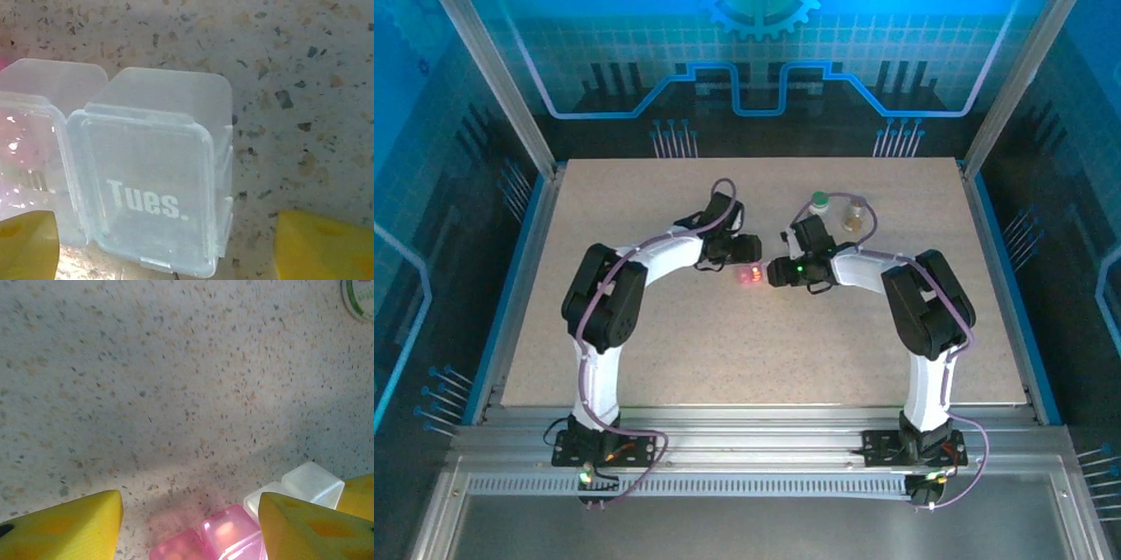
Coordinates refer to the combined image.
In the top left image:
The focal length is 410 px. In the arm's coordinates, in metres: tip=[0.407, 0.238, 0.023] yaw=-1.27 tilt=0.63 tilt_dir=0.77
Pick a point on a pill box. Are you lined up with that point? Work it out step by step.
Pill box: at (85, 147)
Spot straight below the gripper: (165, 231)
Gap right in the image ≈ -0.011 m
Gap up in the image ≈ 0.020 m
Image right, in the arm's axes = (cos(yaw), sin(yaw)) = (cos(-1.27), sin(-1.27)) = (0.296, -0.955)
Image up, in the arm's axes = (-sin(yaw), cos(yaw)) = (0.955, 0.296)
Move = gap right * image right + gap up * image up = -0.011 * (0.296, -0.955) + 0.020 * (0.955, 0.296) = (0.016, 0.016) m
New position = tip + move = (0.407, 0.238) + (0.016, 0.016) = (0.423, 0.254) m
Distance to move = sqrt(0.016^2 + 0.016^2) = 0.023 m
Lined up (within 0.02 m)? 0.023 >= 0.02, so no
